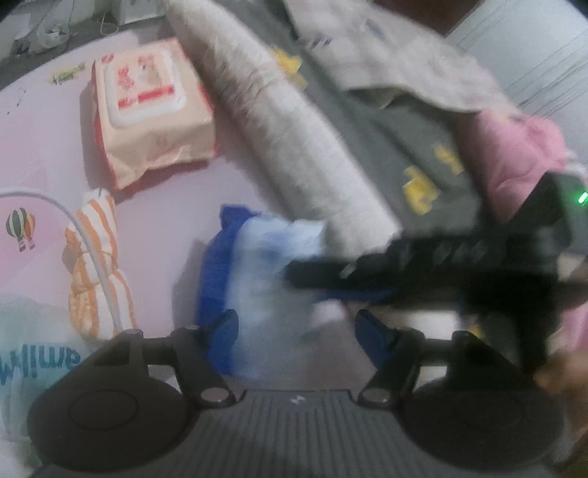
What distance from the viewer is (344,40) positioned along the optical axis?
312 mm

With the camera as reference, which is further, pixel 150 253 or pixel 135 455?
pixel 150 253

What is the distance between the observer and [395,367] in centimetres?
7.2

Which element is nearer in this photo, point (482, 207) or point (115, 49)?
point (115, 49)

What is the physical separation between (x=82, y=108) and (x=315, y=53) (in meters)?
0.301

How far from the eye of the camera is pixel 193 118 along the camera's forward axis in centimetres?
21.4

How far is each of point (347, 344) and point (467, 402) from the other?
8.21 inches

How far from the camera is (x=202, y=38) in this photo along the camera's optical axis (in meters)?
0.230

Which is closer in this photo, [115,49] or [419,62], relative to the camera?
[115,49]

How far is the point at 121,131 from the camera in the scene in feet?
0.607

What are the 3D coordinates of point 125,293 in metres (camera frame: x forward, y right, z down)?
(0.177, -0.129, 0.033)

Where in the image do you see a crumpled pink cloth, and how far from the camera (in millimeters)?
(515, 154), 375 millimeters

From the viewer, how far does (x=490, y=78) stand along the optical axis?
0.555m

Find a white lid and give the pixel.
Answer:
(147, 107)

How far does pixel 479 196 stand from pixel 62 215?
0.610 m

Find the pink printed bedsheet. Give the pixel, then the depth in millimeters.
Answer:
(154, 235), 211 millimeters

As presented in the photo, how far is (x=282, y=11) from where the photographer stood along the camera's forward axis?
0.985 feet

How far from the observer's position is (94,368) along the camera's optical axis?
0.061 metres

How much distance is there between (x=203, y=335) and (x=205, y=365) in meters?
0.027

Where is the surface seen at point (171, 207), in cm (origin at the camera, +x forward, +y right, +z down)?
(22.4, -11.0, -3.6)

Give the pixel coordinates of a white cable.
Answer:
[93, 256]
